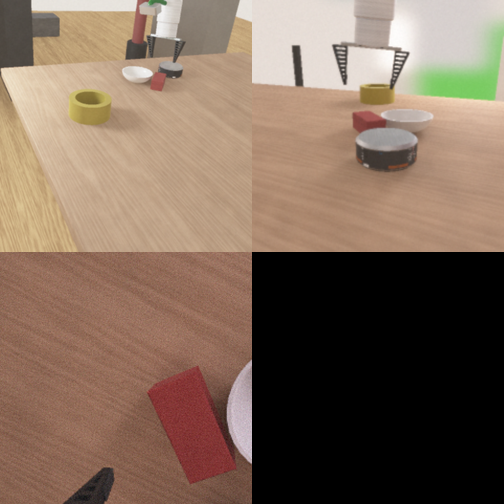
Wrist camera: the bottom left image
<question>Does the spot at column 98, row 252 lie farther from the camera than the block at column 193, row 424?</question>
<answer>Yes.</answer>
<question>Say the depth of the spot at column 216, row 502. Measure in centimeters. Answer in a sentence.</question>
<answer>Along the camera's viewing axis, the spot at column 216, row 502 is 24.1 centimeters out.</answer>
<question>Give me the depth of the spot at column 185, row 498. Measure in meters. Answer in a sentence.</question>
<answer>The z-distance from the camera to the spot at column 185, row 498 is 0.249 meters.</answer>
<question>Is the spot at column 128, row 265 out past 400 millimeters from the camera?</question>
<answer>No.</answer>
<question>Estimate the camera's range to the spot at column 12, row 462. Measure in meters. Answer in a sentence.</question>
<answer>Seen from the camera, the spot at column 12, row 462 lies at a depth of 0.292 meters.</answer>
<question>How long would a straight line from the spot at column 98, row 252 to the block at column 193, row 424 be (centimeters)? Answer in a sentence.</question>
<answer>In the real scene, the spot at column 98, row 252 and the block at column 193, row 424 are separated by 14.2 centimeters, point to point.</answer>
